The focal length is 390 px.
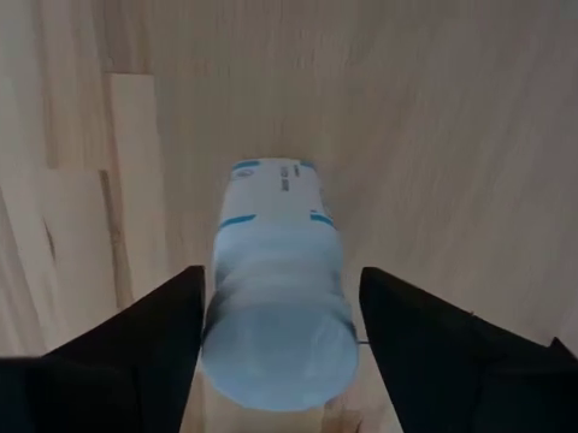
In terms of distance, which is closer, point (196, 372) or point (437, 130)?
point (437, 130)

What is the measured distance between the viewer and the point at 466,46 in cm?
14.6

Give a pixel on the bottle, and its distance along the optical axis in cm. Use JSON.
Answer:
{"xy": [276, 295], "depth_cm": 9.0}

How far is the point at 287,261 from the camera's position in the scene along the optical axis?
0.099 m

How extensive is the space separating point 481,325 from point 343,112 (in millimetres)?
100

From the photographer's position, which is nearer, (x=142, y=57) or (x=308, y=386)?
(x=308, y=386)

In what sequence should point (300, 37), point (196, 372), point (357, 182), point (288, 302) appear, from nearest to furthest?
point (288, 302) < point (300, 37) < point (357, 182) < point (196, 372)

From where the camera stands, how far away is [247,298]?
0.295 feet

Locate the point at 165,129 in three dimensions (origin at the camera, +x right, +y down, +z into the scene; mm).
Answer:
(-63, -45, 195)

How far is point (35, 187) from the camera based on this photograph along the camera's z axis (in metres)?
0.206

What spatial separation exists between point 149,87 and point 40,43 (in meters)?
0.054

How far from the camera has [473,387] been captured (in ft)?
0.214

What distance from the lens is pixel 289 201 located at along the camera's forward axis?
0.398 ft

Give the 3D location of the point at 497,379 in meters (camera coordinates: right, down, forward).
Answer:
(0.031, 0.024, 0.060)

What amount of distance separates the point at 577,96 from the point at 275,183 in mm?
121

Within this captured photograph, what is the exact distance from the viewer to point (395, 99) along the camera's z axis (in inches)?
6.01

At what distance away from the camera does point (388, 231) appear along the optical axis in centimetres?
17.9

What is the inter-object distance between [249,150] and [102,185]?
10.1 centimetres
